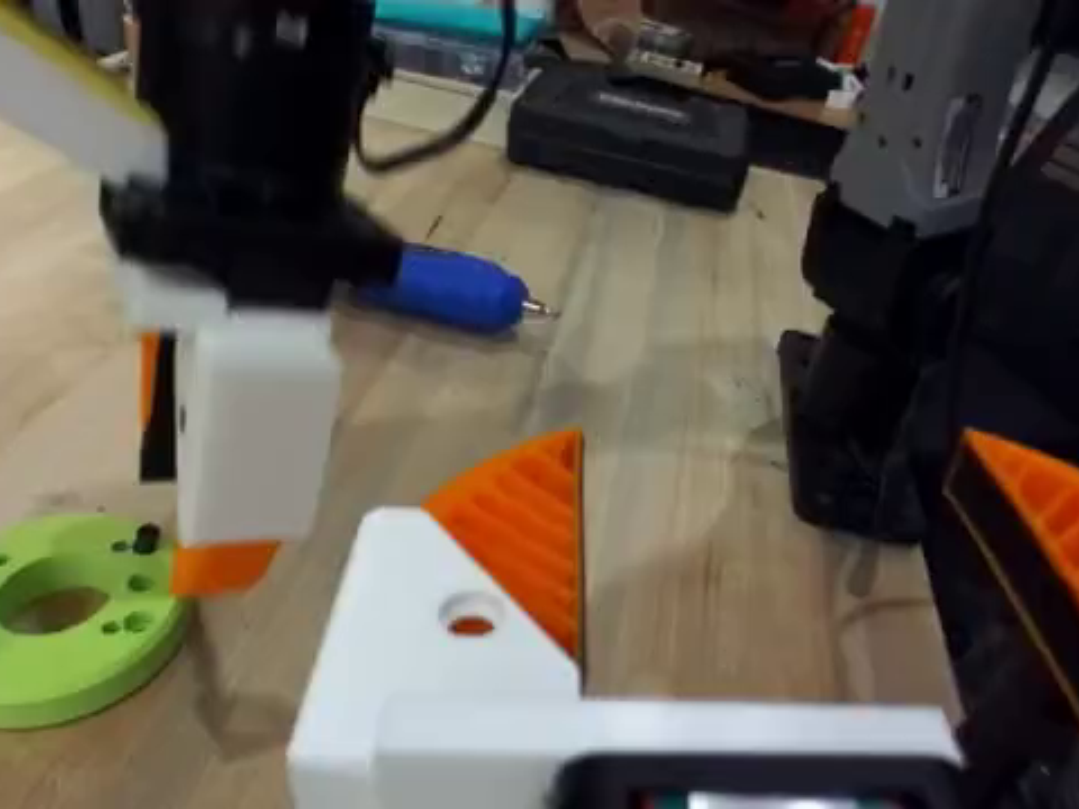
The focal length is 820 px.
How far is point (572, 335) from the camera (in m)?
0.557
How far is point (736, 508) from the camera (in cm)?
43.8
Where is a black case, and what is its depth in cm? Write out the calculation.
Position in the image: (619, 131)
Opposite edges: (513, 103), (747, 159)
Span in pixels = sqrt((747 - 513)**2 + (159 - 103)**2) = 241 px
Real span ~ 22.8 cm
Depth = focal length * real span / span in pixels = 820 * 22.8 / 241 = 77.6 cm
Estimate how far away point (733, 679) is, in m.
0.348
